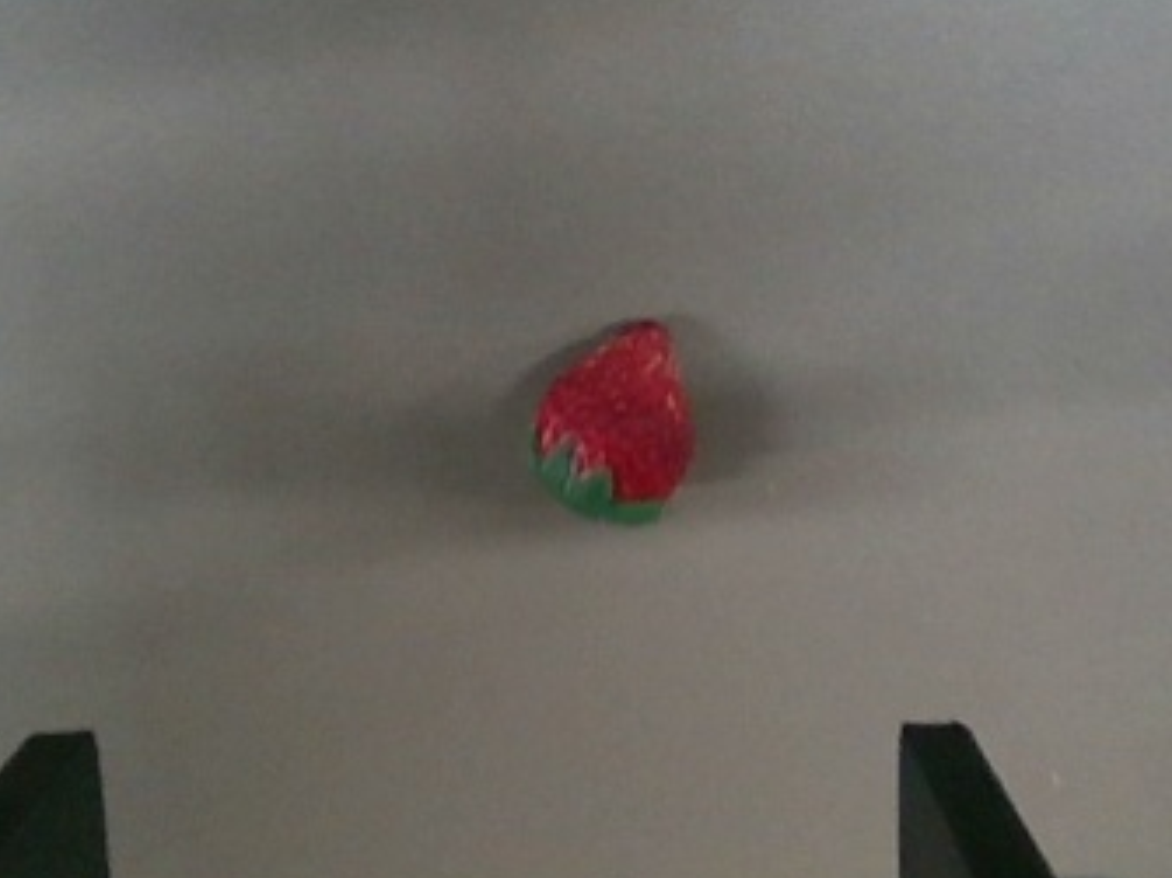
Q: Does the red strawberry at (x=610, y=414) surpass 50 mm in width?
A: No
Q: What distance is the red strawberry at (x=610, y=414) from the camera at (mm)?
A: 256 mm
